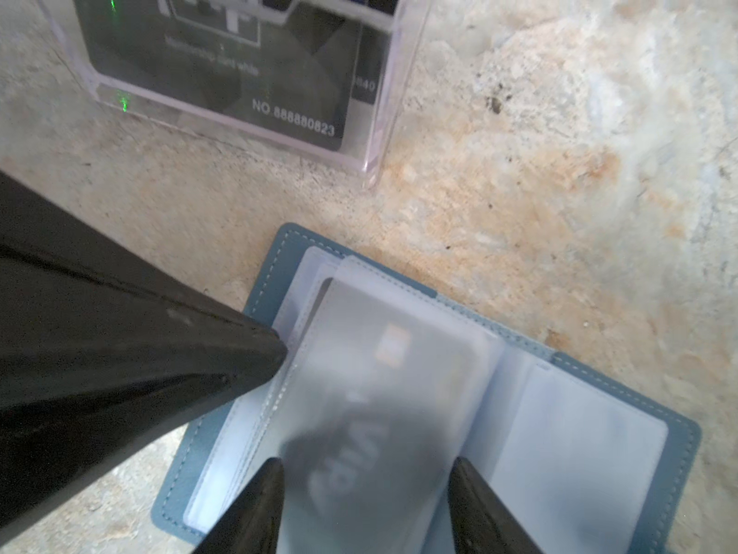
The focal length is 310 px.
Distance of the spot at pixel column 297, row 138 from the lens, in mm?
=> 105 millimetres
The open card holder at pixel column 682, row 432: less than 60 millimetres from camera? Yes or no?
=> No
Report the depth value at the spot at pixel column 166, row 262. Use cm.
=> 10.8 centimetres
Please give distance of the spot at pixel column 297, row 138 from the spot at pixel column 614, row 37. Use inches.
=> 4.9 inches
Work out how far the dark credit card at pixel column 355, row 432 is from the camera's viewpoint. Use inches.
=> 3.7 inches
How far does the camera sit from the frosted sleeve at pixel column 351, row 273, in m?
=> 0.101 metres
